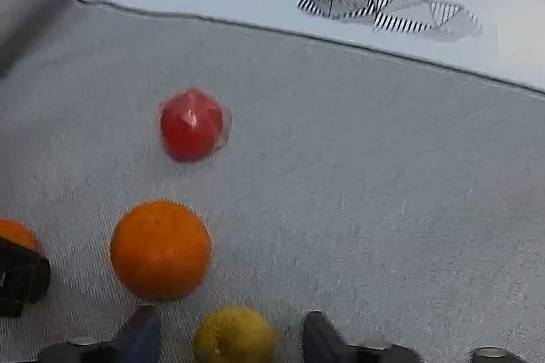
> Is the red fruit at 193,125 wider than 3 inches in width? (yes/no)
no
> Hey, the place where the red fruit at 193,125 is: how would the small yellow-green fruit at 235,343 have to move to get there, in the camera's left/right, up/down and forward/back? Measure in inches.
0.7 left, 3.2 up, 2.8 forward
